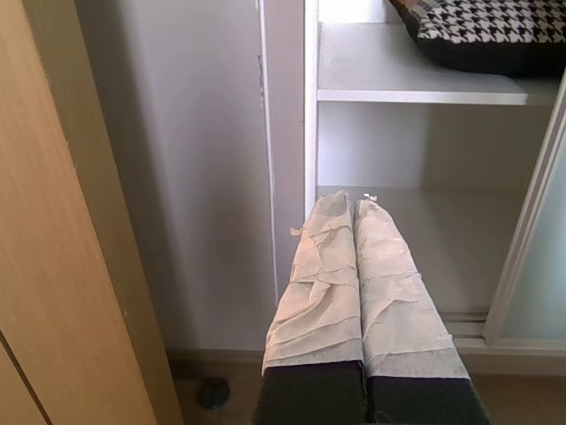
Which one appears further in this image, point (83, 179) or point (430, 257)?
point (430, 257)

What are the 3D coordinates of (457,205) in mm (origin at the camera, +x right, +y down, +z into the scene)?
(471, -20, 1228)

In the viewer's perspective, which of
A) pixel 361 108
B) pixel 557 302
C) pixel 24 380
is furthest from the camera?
pixel 361 108

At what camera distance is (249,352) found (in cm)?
84.6

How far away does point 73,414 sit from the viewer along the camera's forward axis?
1.690ft

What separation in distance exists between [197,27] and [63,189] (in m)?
0.32

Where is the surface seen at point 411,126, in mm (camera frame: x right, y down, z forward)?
(338, -225, 1206)

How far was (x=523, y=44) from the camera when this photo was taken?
2.220 ft

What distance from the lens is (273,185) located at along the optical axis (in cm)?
66.4

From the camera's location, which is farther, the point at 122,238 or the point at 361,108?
the point at 361,108

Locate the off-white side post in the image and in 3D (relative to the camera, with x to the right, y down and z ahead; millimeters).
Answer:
(286, 130), at (5, -109, 617)

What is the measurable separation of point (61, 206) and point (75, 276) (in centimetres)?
7.0

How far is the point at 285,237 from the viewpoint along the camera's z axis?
716 mm

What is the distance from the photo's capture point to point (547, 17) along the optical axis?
2.226 feet

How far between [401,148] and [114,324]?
101.0cm

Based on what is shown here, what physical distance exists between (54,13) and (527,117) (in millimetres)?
1155

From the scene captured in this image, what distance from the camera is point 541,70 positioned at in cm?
71.4

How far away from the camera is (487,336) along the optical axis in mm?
843
